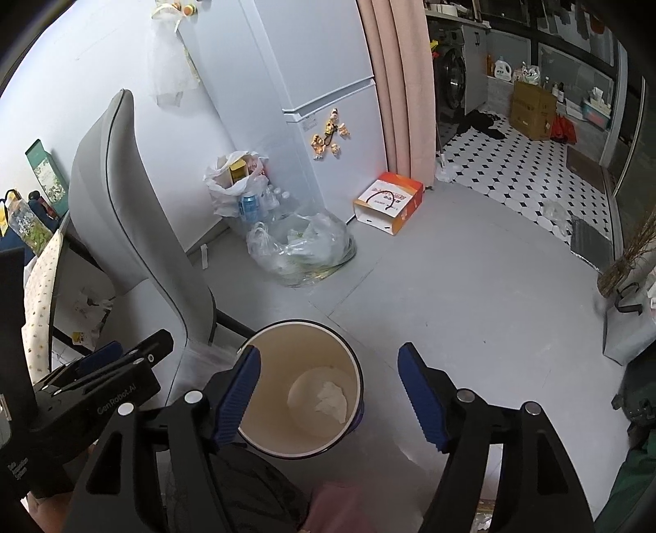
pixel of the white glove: no white glove in this image
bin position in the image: [263, 394]
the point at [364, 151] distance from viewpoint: 93.9 cm
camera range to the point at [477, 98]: 140.9 cm
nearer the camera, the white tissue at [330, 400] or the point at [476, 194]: the white tissue at [330, 400]
